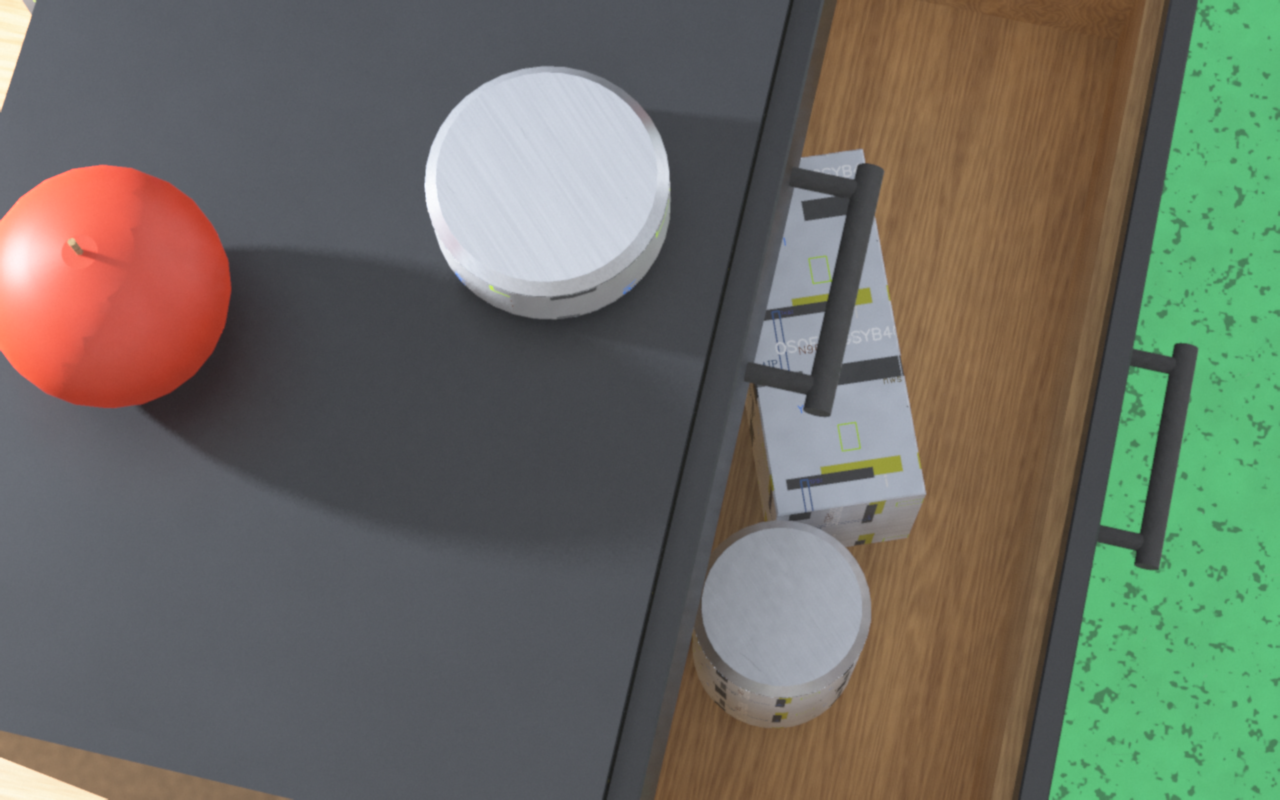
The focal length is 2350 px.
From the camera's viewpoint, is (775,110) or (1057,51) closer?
(775,110)

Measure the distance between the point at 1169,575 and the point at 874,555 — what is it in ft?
2.98

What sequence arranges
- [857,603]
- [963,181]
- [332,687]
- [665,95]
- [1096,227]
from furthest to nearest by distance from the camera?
[963,181]
[1096,227]
[857,603]
[665,95]
[332,687]

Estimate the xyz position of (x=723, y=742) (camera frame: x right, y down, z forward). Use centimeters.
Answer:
(3.8, 15.5, 106.3)

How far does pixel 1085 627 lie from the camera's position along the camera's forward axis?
1920mm

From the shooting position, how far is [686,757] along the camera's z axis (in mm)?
1062

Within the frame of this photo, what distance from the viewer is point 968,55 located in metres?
1.15

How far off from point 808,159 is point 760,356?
0.304 feet

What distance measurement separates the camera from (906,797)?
1.05 m

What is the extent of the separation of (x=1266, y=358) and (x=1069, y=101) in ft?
2.96

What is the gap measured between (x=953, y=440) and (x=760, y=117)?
0.950 ft

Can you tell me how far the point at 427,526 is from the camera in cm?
81.9

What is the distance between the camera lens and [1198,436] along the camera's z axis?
195.9cm

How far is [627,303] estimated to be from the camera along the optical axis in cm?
83.8

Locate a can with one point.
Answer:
(549, 192)

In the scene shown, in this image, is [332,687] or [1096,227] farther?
[1096,227]

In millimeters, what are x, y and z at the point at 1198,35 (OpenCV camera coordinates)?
(487, -318, 2052)

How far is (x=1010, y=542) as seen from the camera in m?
1.08
